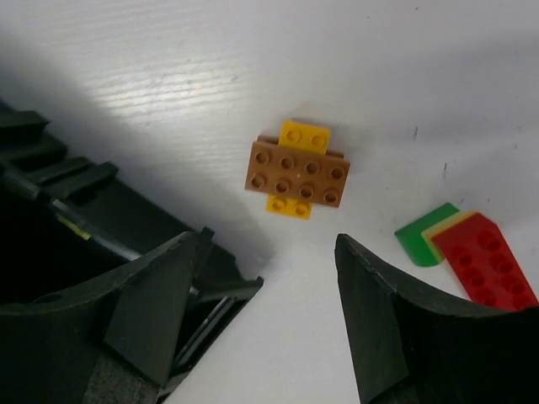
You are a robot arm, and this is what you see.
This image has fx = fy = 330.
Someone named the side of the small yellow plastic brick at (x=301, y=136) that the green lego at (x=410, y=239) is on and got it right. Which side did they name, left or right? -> right
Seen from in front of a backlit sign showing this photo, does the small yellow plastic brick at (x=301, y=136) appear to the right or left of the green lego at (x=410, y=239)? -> left
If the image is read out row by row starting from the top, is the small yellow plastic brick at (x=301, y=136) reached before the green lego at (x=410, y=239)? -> yes
